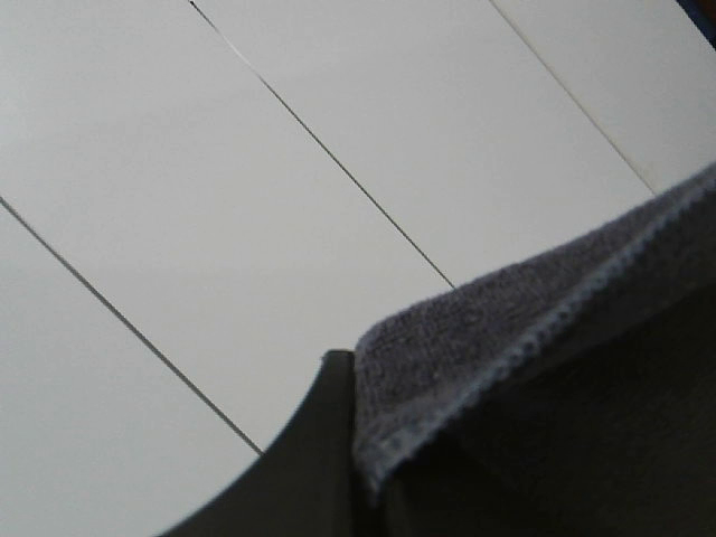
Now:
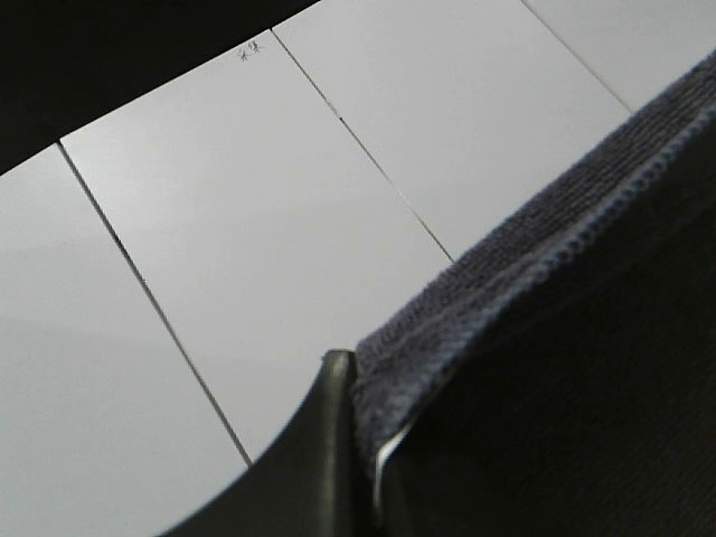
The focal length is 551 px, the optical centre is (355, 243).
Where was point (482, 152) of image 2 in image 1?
[337, 33]
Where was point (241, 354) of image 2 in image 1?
[130, 265]
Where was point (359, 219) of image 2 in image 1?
[225, 116]
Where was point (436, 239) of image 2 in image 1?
[303, 129]
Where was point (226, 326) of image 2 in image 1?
[109, 241]
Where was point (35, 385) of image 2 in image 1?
out of view
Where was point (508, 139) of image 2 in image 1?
[360, 17]
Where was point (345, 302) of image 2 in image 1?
[224, 202]
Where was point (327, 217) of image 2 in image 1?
[191, 117]
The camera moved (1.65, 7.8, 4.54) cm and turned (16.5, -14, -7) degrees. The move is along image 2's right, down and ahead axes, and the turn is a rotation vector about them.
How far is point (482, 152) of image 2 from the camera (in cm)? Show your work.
In image 1: (337, 33)
Lens distortion: small
Without the rotation = (337, 33) rotated by (-16.5, 14, 7) degrees = (486, 206)
Parallax in y = 206 − 152 = 54 px
Pixels from centre = 206 − 243 = -37 px
Depth = (focal length × move down − pixels from centre × move ahead) ÷ parallax = (551 × 7.8 − (-37) × 4.54) ÷ 54 = (4297.8 − (-167.98)) ÷ 54 = 4465.78 ÷ 54 = 82.7 cm
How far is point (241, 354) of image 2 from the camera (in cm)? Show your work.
In image 1: (130, 265)
Lens distortion: small
Without the rotation = (130, 265) rotated by (-16.5, 14, 7) degrees = (259, 404)
Parallax in y = 404 − 354 = 50 px
Pixels from centre = 404 − 243 = 161 px
Depth = (focal length × move down − pixels from centre × move ahead) ÷ parallax = (551 × 7.8 − 161 × 4.54) ÷ 50 = (4297.8 − 730.94) ÷ 50 = 3566.86 ÷ 50 = 71.3 cm
